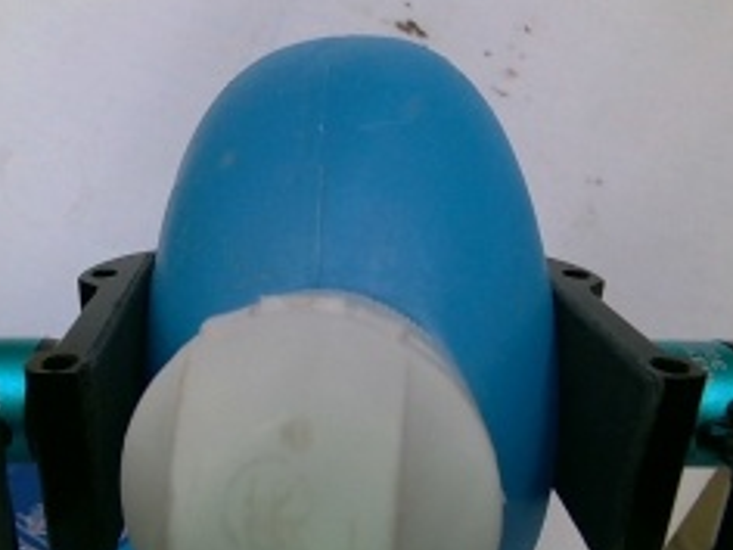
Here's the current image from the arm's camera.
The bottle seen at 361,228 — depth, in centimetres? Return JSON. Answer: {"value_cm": 8.3}
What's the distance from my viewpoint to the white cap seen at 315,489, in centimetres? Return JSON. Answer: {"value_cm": 5.7}
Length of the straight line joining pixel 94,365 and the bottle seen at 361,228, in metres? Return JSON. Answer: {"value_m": 0.036}
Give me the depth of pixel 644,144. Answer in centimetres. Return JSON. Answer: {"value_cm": 35.1}
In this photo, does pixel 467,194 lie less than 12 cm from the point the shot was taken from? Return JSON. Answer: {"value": true}
